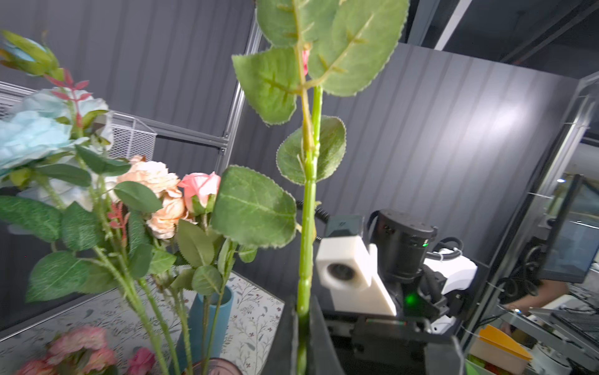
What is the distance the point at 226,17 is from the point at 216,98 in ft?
0.779

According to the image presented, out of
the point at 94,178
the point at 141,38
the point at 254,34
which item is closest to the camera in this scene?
the point at 94,178

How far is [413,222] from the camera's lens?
0.222m

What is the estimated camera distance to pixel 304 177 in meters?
0.101

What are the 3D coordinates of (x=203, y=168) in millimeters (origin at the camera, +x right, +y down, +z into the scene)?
(-376, -67, 822)

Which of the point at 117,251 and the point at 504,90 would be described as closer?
the point at 117,251

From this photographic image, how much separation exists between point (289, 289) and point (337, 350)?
745 mm

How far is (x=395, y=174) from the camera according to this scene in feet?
2.302

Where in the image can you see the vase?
(220, 365)

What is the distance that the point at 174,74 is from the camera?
1.930ft

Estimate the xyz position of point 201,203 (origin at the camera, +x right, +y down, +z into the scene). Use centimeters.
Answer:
(-13.5, 2.1, 28.9)

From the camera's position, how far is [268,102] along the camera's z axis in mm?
89

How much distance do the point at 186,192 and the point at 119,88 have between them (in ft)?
1.286

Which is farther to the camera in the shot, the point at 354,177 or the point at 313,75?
the point at 354,177

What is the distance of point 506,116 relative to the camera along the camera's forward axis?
602mm

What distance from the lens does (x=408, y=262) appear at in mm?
210

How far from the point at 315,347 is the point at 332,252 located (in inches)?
2.76

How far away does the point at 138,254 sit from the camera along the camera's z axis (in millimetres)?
209
